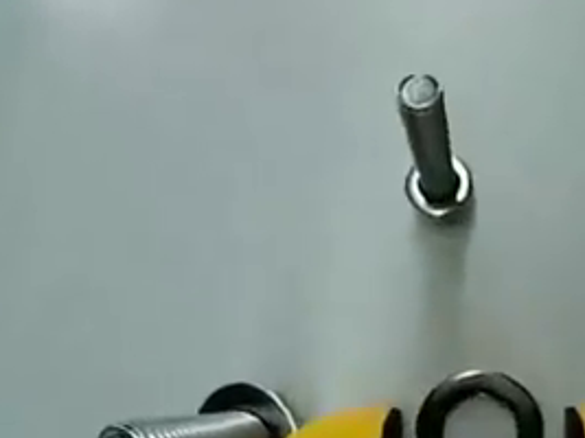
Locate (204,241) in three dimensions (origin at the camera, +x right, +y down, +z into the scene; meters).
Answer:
(-0.033, 0.008, 0.172)

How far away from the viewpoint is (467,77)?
0.152 m

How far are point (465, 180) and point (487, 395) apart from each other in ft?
0.210

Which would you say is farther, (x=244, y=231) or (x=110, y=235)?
(x=110, y=235)

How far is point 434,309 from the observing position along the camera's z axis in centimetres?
13.3

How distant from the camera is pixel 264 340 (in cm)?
15.2

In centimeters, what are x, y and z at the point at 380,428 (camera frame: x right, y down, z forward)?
(1.6, 4.7, 9.5)

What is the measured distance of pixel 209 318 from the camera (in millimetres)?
162

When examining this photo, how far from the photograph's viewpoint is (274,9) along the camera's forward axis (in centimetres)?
20.0

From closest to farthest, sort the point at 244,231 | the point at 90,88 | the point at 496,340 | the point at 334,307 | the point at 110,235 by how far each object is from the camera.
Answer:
1. the point at 496,340
2. the point at 334,307
3. the point at 244,231
4. the point at 110,235
5. the point at 90,88

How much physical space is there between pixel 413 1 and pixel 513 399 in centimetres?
15.6

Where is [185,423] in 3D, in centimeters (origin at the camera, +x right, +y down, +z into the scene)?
(-2.8, 4.5, 9.8)

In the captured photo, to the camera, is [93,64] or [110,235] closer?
[110,235]

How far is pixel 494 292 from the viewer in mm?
127

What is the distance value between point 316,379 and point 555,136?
112mm

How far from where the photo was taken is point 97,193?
0.206 meters

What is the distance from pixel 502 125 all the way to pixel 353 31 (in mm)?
75

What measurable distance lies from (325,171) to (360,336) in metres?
0.057

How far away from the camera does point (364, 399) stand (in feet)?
0.436

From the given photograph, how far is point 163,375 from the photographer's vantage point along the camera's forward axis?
164 millimetres

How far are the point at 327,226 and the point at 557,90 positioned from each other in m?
0.093

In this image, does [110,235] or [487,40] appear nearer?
[487,40]

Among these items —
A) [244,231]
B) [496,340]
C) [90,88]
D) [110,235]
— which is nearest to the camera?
[496,340]
